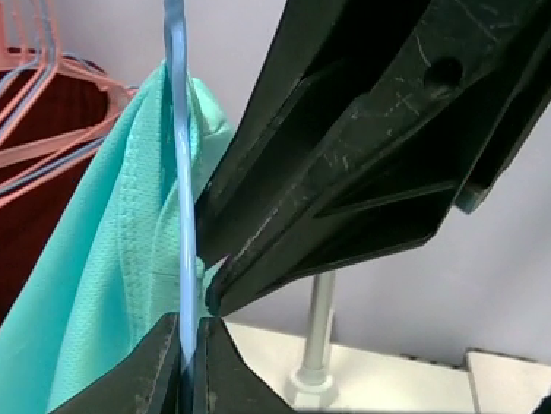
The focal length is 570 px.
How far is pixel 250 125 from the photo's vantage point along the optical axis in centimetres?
15.3

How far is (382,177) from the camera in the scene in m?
0.160

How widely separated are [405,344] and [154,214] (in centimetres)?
75.0

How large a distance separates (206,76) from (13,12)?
0.278 metres

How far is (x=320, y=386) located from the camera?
26.49 inches

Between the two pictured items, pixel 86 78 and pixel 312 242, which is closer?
pixel 312 242

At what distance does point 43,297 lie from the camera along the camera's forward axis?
19.4cm

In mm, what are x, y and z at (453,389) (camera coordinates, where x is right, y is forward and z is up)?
(226, 736, -233)

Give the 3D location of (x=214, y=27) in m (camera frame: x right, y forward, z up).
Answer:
(-0.081, 0.755, 0.230)

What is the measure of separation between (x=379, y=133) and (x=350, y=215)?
0.118 ft

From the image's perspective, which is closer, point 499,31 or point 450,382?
point 499,31

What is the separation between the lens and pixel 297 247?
15.2 centimetres

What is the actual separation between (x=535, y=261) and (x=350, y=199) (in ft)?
2.361

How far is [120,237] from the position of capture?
0.177m

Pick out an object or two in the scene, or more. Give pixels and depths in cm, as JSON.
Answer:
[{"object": "t-shirt", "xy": [98, 283], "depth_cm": 18.0}]

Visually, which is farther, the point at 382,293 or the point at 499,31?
the point at 382,293

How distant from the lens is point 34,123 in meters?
0.639

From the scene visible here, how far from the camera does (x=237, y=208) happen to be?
0.156 metres
